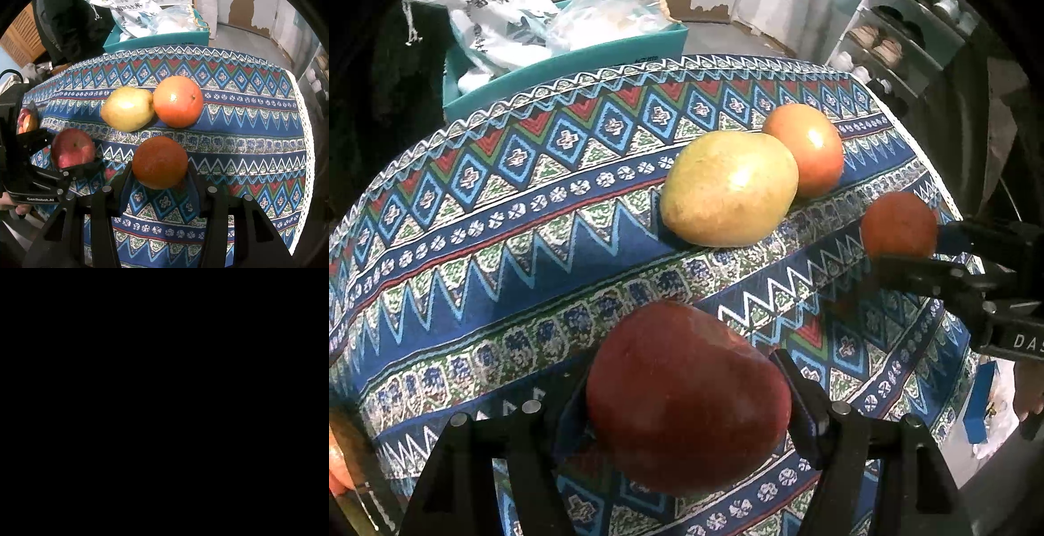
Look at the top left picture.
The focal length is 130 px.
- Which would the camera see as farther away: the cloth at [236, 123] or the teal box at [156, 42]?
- Looking at the cloth at [236, 123] and the teal box at [156, 42], the one further back is the teal box.
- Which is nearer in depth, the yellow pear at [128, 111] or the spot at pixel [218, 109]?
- Of the yellow pear at [128, 111] and the spot at pixel [218, 109], the one in front from the camera's view is the yellow pear at [128, 111].
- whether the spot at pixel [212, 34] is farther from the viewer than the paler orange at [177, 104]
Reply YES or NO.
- YES
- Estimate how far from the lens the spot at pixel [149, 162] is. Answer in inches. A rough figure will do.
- Seen from the camera, the spot at pixel [149, 162] lies at a depth of 4 inches.
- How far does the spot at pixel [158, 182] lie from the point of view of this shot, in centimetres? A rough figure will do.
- The camera sees the spot at pixel [158, 182] at a depth of 9 centimetres.
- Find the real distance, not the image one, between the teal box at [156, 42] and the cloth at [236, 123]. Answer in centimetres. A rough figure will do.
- Taking depth into account, the teal box at [156, 42] and the cloth at [236, 123] are 33 centimetres apart.
